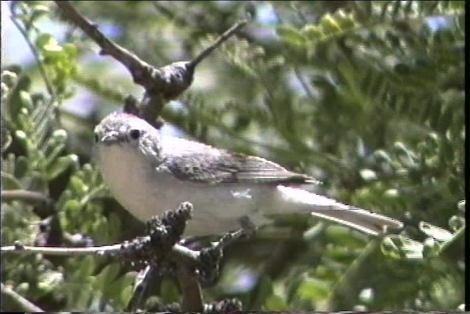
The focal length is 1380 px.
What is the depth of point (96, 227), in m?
0.44
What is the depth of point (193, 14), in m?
0.47
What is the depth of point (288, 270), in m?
0.45
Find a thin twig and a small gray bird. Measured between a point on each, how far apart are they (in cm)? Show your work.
Thin twig: pixel (218, 42), depth: about 45.1 cm
Small gray bird: pixel (209, 182), depth: about 41.5 cm
Gap across the image: about 4.5 cm
Depth gap = 45.1 - 41.5 = 3.6 cm
Distance = sqrt(gap across the image^2 + depth gap^2) = sqrt(4.5^2 + 3.6^2) = 5.8 cm
